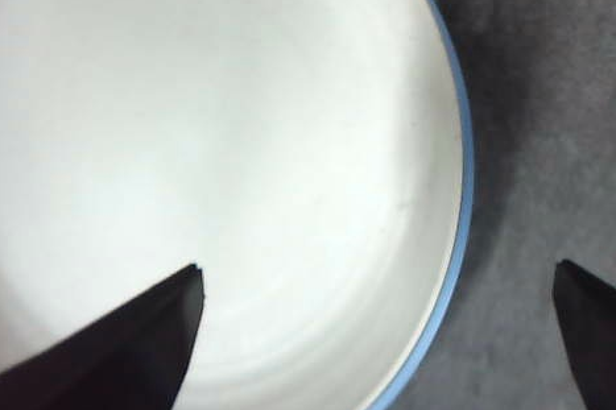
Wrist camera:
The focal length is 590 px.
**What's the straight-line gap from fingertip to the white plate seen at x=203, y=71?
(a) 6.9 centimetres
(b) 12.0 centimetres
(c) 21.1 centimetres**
b

